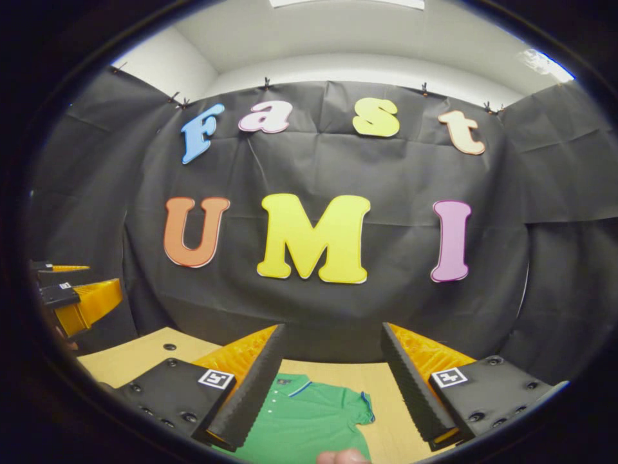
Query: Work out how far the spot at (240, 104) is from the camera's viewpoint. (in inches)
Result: 30.7 inches.
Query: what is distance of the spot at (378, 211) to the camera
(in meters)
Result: 0.623 meters.
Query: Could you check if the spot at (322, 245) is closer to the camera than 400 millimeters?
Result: No.
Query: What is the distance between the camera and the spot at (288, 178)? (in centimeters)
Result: 68.3 centimeters.
